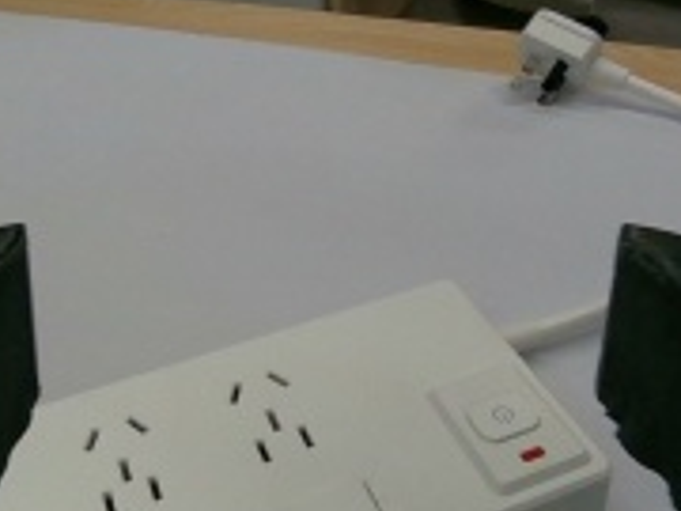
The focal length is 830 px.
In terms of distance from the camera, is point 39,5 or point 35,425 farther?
point 39,5

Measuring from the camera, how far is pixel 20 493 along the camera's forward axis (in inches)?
8.60

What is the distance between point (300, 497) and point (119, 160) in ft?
0.757

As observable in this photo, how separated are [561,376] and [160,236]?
0.550 feet

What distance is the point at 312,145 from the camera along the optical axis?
0.397m

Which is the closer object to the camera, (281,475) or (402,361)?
(281,475)

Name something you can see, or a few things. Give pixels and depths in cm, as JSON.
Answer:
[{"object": "square button", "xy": [508, 433], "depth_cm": 23.0}]

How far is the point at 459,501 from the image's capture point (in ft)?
0.709

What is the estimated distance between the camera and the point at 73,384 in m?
0.281

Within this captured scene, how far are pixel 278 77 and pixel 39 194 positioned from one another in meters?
0.150

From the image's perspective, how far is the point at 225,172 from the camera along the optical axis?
38.2 cm

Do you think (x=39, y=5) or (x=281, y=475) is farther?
(x=39, y=5)

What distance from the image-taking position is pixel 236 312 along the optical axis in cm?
30.7

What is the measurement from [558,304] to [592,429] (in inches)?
2.19

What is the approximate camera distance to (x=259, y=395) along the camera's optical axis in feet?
0.800

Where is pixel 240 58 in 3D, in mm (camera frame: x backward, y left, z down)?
(-474, 59, -115)

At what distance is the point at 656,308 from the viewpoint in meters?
0.093

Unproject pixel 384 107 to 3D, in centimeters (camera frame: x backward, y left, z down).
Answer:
(-42.2, -2.1, -7.5)
